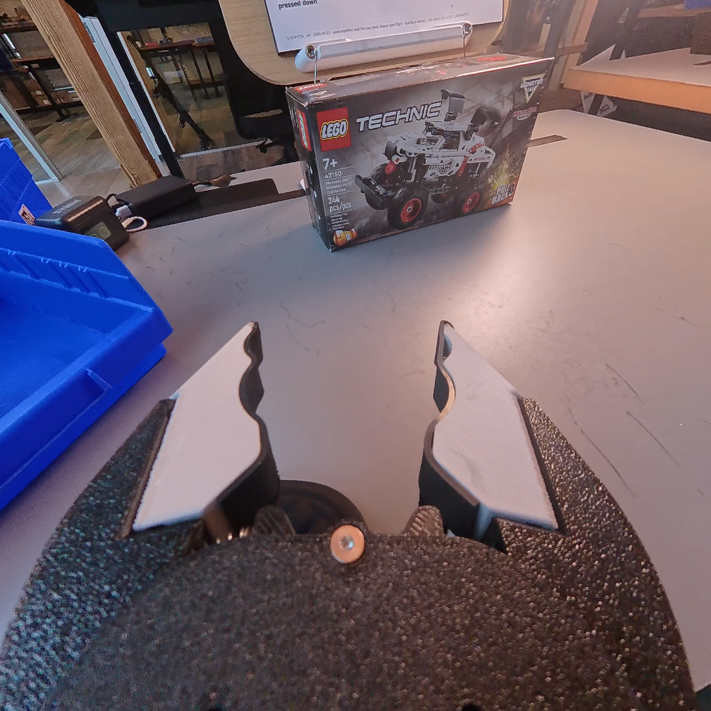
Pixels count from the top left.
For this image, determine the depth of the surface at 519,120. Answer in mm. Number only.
329

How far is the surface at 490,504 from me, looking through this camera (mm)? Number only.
62

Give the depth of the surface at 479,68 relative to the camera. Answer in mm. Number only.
289

